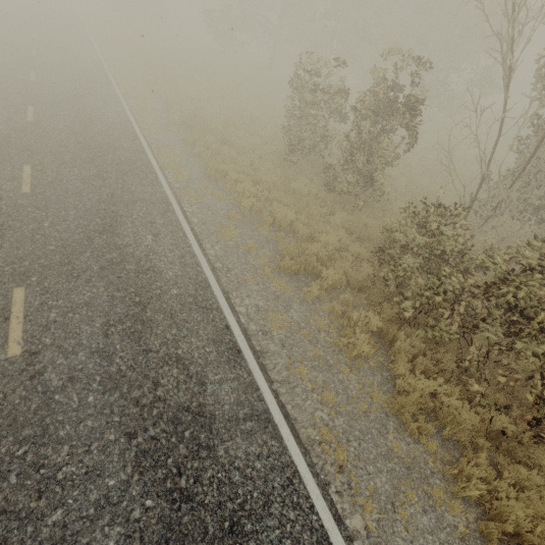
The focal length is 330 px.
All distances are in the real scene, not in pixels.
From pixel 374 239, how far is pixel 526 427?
589 cm

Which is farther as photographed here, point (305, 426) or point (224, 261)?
point (224, 261)

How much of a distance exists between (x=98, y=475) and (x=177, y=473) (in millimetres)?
984

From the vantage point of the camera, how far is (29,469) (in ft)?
13.0

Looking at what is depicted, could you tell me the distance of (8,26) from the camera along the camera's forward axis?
20090 mm

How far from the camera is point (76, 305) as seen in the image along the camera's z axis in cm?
584

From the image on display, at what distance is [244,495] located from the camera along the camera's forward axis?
4463 millimetres

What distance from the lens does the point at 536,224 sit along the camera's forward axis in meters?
10.8

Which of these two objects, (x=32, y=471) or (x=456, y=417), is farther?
(x=456, y=417)

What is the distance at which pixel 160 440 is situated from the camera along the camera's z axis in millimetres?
4624

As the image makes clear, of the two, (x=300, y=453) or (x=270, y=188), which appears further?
(x=270, y=188)

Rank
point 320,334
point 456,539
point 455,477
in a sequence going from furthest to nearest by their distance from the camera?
point 320,334 → point 455,477 → point 456,539

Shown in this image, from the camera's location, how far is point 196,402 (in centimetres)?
517

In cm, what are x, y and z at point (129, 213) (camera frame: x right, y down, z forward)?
(-378, -158, 835)

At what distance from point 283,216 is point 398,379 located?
217 inches

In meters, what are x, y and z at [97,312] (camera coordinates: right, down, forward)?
(-3.23, 0.72, 5.85)

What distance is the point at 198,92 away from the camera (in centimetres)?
1801

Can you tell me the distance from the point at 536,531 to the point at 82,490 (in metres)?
6.25

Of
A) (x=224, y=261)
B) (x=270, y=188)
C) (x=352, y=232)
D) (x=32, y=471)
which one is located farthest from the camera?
(x=270, y=188)

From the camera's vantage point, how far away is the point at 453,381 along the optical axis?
23.1 feet

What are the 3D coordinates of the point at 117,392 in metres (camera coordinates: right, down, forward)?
(-2.36, 1.82, 4.92)

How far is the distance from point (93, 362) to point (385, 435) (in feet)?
16.6

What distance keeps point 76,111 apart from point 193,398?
12.9 metres
